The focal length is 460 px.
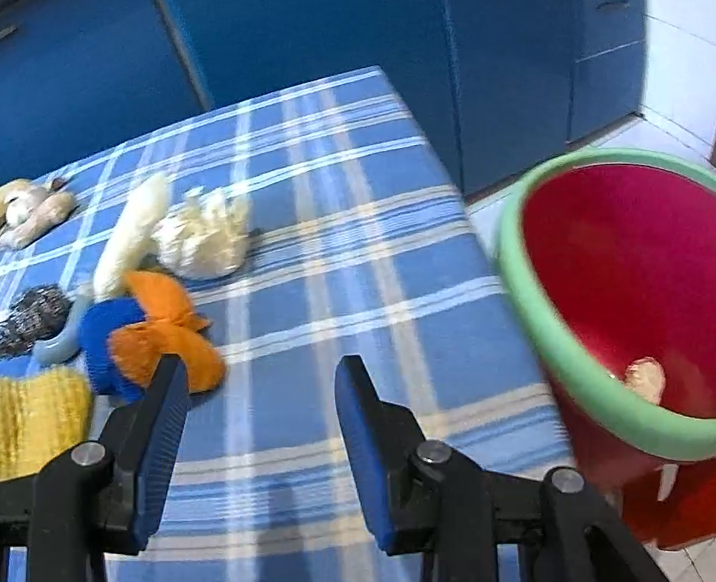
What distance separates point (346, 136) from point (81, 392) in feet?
0.89

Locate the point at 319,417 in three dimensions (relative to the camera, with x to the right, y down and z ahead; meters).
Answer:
(-0.016, 0.058, 0.204)

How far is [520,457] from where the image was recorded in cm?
17.4

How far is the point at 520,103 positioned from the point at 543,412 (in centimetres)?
92.7

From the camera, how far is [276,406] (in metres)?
0.21

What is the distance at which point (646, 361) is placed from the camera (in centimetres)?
39.5

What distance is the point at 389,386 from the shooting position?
0.21m

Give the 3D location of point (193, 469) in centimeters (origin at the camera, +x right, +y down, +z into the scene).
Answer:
(-7.3, 8.6, 19.3)

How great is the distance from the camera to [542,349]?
218 millimetres

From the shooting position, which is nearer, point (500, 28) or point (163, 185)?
point (163, 185)

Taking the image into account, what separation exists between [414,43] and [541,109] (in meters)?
0.42

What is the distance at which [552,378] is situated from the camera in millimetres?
218

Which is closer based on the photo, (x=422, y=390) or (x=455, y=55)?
(x=422, y=390)

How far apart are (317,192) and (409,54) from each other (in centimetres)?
56.2

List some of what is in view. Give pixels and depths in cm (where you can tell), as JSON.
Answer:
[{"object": "steel scourer", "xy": [24, 323], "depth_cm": 23.0}, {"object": "bin", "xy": [654, 412]}]

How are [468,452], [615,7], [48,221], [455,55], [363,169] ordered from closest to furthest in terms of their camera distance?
[468,452]
[363,169]
[48,221]
[455,55]
[615,7]

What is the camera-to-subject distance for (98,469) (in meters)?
0.07

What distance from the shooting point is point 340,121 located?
376 mm
